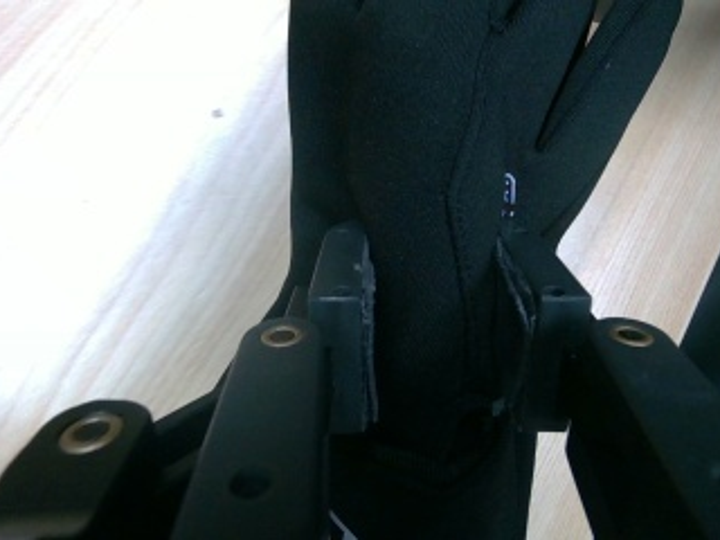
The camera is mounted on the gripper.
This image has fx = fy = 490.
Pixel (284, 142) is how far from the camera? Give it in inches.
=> 8.5
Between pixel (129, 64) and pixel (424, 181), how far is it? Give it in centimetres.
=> 17.7
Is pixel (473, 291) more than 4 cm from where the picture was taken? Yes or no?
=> Yes.
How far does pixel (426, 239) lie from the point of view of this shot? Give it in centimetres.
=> 9.3
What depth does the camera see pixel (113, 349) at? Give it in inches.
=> 7.5
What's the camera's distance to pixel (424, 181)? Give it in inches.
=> 3.6
